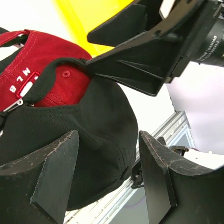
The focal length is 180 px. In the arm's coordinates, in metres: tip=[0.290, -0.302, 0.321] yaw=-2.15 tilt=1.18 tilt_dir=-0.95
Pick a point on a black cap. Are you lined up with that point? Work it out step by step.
Black cap: pixel (75, 126)
Spot straight below the gripper: (91, 135)
Gap right in the picture ~ -0.015 m
Gap up in the picture ~ 0.008 m
Picture right, in the arm's axes = (cos(yaw), sin(yaw)) = (cos(-2.15), sin(-2.15)) = (-0.547, -0.837)
Picture up, in the arm's axes = (-sin(yaw), cos(yaw)) = (0.837, -0.547)
Move = gap right * picture right + gap up * picture up = -0.015 * (-0.547, -0.837) + 0.008 * (0.837, -0.547) = (0.015, 0.008) m
Target = tip + move = (0.290, -0.302) + (0.015, 0.008) = (0.305, -0.294) m
Distance to move = sqrt(0.015**2 + 0.008**2) = 0.017 m
Lined up (within 0.02 m)? 0.017 < 0.02, so yes
